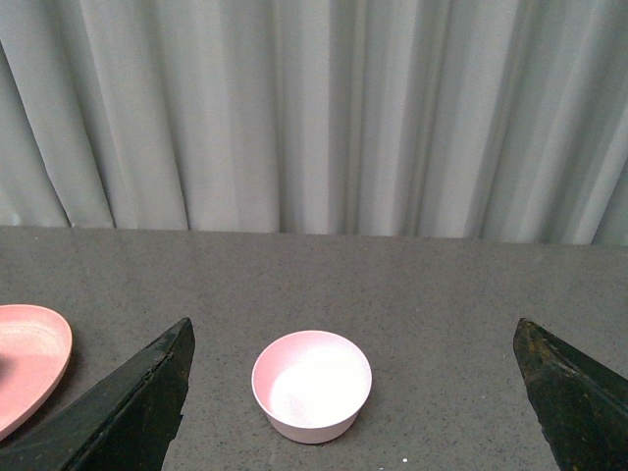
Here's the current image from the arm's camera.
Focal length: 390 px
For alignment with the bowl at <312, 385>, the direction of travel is left.
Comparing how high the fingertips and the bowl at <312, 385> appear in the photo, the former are higher.
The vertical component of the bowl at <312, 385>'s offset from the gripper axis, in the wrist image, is 291 mm down.
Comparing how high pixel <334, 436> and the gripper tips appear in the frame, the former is lower.
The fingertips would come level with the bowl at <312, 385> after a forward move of 222 mm.
